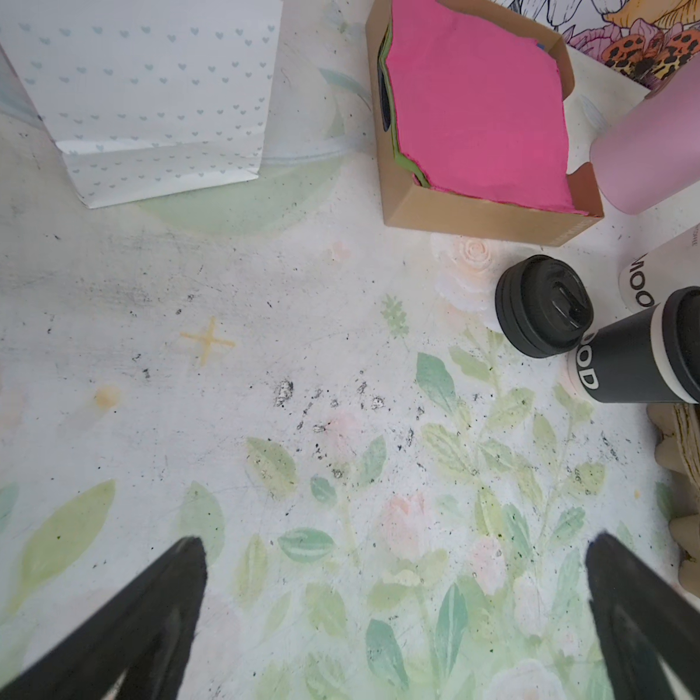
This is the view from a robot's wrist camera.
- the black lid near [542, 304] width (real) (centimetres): 8.8
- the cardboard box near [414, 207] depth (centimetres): 31.6
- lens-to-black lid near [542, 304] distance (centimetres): 34.3
